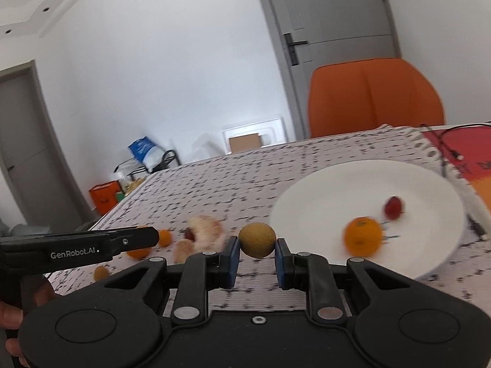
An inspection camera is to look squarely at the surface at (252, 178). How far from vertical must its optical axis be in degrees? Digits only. 0
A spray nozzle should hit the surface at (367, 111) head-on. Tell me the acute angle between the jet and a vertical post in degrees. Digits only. 70
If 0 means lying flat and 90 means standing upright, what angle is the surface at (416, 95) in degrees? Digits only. 65
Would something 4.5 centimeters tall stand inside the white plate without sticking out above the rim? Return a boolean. False
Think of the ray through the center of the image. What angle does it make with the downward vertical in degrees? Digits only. 64
